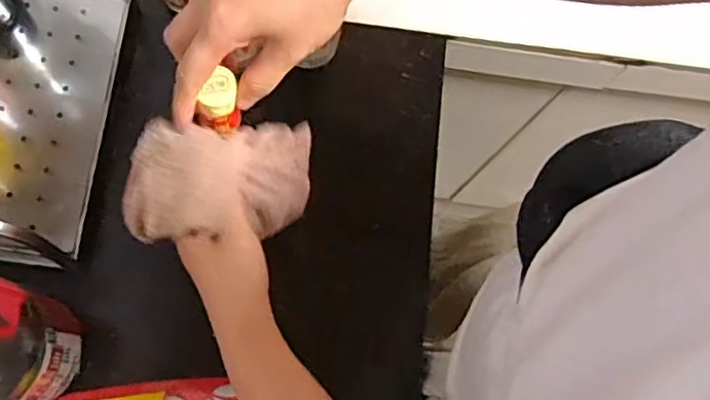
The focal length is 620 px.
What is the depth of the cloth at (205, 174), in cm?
45.3
